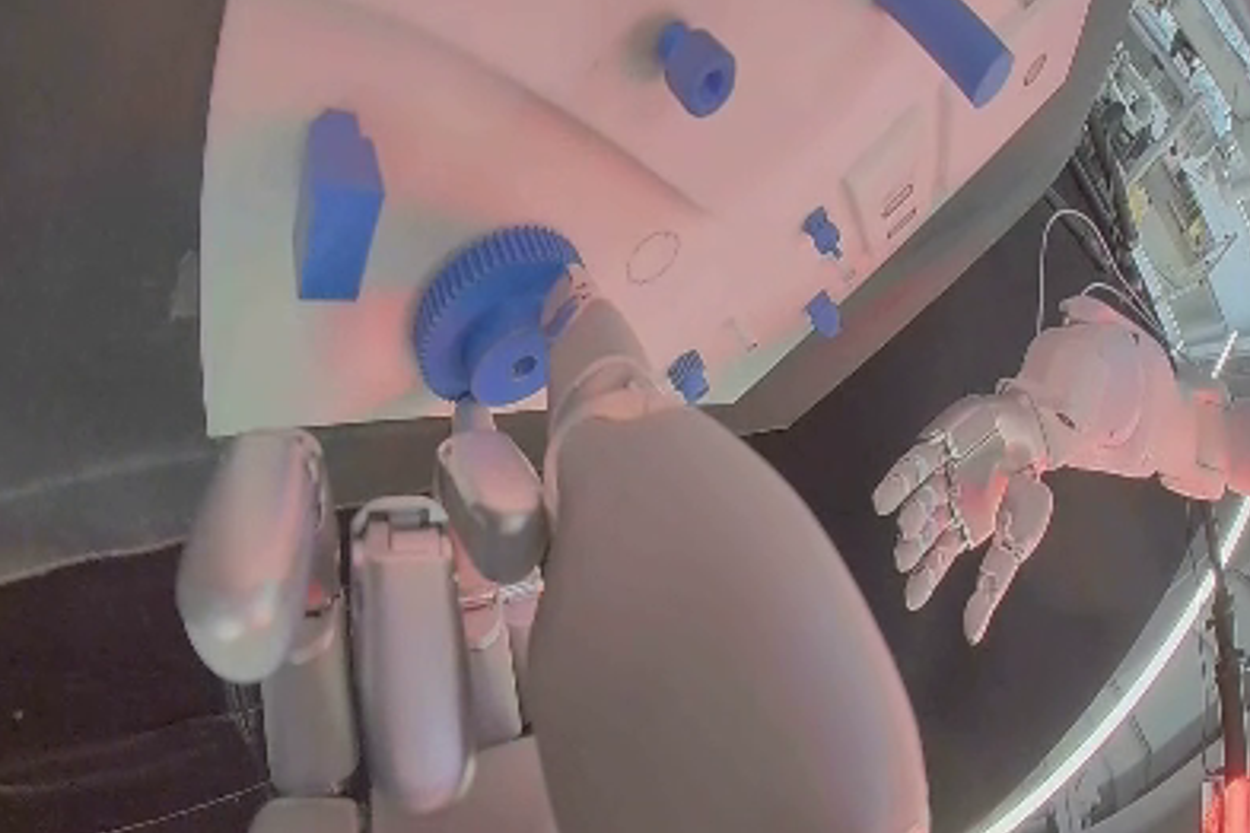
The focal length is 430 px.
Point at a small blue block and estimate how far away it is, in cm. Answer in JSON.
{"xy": [338, 182], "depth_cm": 5.8}
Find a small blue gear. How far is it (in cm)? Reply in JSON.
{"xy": [478, 332], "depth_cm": 12.0}
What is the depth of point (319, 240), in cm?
6.2
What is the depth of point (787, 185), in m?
0.16
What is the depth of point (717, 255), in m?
0.18
